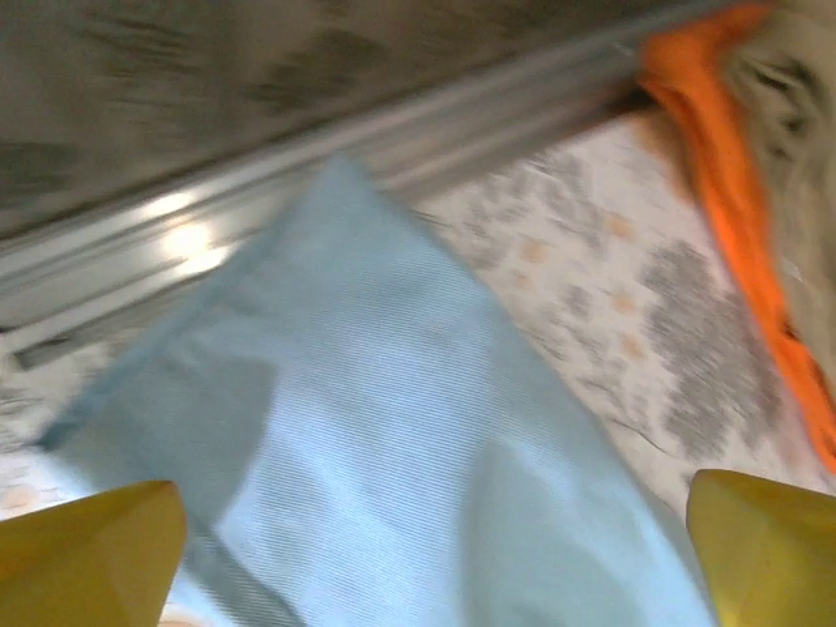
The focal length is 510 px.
What is the Euclidean distance from the gripper fingertips to the blue fabric at (392, 433)? Round it.
The gap from the gripper tips to the blue fabric at (392, 433) is around 15 cm.
fingers to the orange strip at (732, 196) how far
Round it.
Distance from the fingertips to the orange strip at (732, 196): 30 cm.
